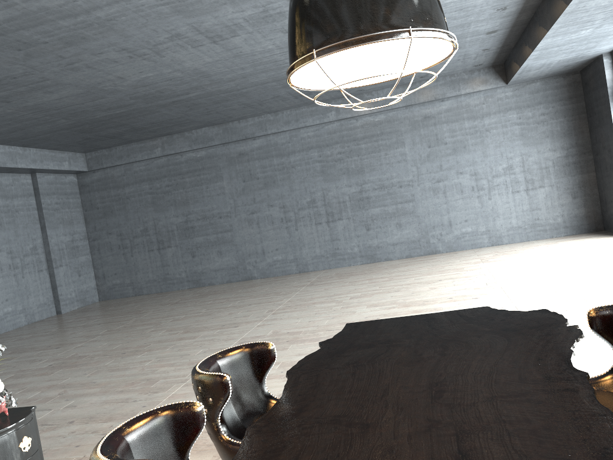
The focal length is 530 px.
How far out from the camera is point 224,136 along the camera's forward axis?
1438 cm

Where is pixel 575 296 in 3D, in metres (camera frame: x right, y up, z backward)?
(3.49, -0.93, -6.89)

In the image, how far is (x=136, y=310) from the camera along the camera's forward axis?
40.9ft

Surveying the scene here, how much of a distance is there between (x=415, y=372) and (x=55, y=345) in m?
9.07

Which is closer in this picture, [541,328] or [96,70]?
[541,328]

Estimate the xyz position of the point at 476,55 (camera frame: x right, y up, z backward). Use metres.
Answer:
(3.65, 3.63, -11.41)

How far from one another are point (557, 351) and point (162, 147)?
13794 mm

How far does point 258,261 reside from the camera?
14585mm

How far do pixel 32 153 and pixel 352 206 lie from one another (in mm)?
8194

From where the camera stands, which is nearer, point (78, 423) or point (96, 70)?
point (78, 423)

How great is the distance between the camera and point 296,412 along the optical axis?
6.80 ft

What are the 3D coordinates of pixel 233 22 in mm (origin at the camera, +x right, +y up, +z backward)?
(-988, 2723, -7155)

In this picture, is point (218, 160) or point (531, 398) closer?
point (531, 398)

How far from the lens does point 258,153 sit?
566 inches

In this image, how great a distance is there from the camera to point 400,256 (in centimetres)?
1372

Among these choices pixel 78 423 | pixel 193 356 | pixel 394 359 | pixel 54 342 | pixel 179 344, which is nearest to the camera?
pixel 394 359

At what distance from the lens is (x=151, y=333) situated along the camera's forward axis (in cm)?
922

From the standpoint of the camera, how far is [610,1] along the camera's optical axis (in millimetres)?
7322

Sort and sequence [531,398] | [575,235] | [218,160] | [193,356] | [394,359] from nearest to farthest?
1. [531,398]
2. [394,359]
3. [193,356]
4. [575,235]
5. [218,160]

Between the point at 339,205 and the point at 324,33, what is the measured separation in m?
12.3

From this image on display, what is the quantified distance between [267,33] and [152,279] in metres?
9.52

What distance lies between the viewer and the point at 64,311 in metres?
14.3

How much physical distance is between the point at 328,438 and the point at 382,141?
1231cm
